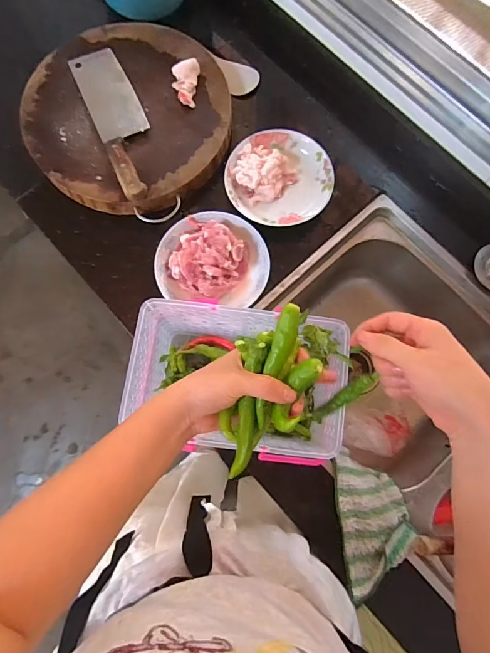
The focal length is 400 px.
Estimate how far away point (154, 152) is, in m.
0.656
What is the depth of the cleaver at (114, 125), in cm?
65.8
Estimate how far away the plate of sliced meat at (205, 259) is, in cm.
62.6
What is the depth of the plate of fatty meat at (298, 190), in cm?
66.1
